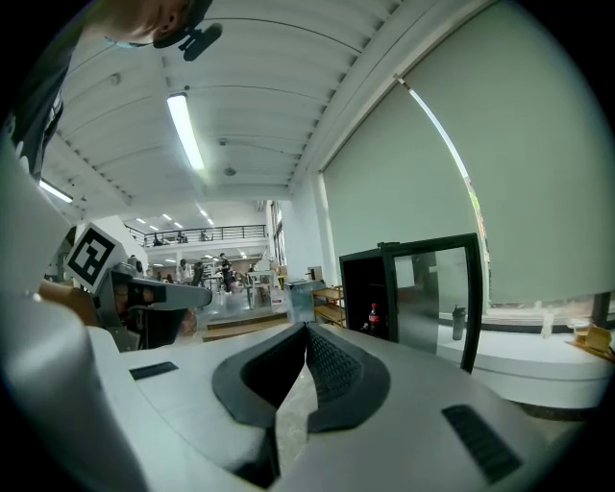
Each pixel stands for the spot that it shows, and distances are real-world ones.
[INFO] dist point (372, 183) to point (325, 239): 107 cm
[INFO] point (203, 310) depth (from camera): 267 cm
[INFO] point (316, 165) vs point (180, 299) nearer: point (180, 299)
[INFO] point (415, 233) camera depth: 103 cm
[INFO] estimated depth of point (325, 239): 220 cm
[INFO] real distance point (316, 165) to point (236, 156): 136 cm
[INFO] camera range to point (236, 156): 203 cm
